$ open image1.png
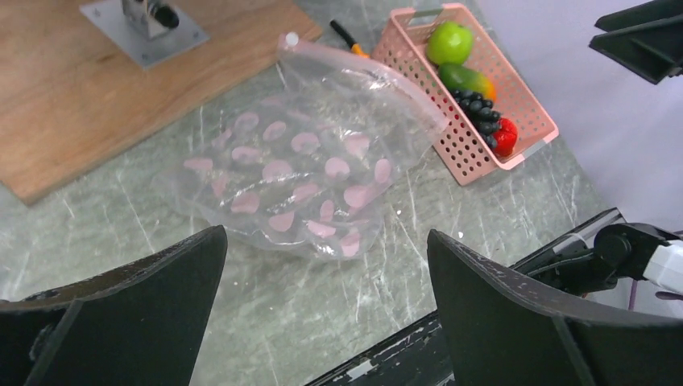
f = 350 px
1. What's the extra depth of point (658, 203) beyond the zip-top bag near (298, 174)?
Roughly 0.340 m
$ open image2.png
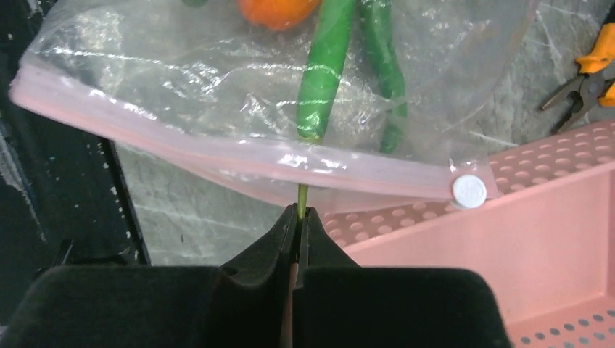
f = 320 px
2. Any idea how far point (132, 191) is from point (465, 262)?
Roughly 0.298 m
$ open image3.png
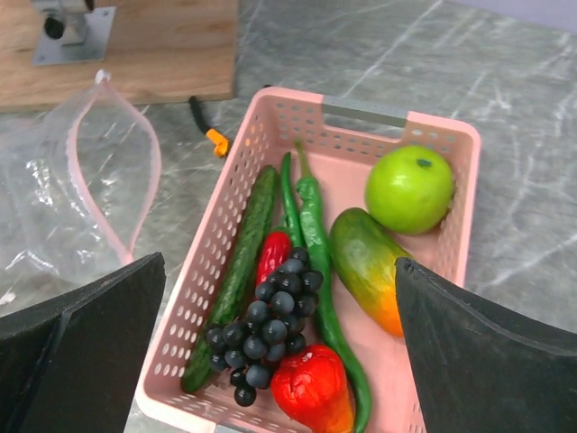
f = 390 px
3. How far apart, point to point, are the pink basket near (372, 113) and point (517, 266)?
Roughly 0.203 m
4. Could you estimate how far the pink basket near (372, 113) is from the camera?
Roughly 0.355 m
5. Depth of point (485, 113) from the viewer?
Roughly 0.445 m
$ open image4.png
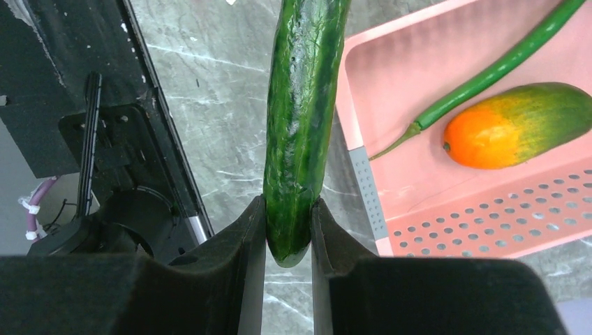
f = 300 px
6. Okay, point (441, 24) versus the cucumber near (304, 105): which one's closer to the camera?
The cucumber near (304, 105)
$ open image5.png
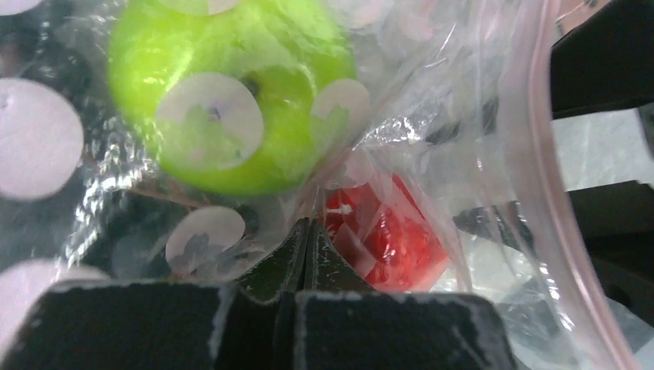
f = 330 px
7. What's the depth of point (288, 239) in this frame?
Roughly 0.113 m
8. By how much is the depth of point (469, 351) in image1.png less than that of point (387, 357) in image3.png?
0.245 m
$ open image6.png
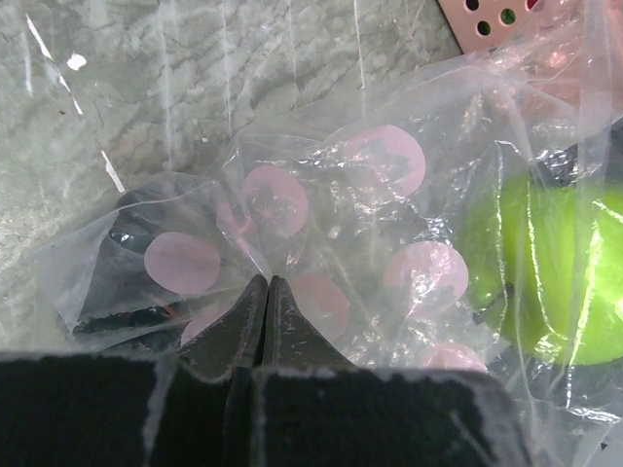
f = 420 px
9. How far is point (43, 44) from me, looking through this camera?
Roughly 0.163 m
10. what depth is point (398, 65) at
Roughly 0.240 m
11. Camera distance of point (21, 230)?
Roughly 0.162 m
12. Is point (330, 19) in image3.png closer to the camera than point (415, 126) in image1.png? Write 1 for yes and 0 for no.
0
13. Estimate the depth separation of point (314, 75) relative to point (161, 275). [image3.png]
Roughly 0.337 m
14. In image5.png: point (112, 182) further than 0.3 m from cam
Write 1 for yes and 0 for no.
0
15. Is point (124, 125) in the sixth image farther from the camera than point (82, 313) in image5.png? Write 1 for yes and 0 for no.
1
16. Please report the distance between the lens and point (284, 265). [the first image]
Roughly 0.381 m
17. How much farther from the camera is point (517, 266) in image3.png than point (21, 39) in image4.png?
0.151 m
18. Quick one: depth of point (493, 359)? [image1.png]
Roughly 0.086 m
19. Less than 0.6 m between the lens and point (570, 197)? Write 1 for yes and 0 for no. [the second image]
1
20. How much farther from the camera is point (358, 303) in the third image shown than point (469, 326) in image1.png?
0.242 m
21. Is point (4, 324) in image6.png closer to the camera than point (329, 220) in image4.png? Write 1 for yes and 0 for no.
0
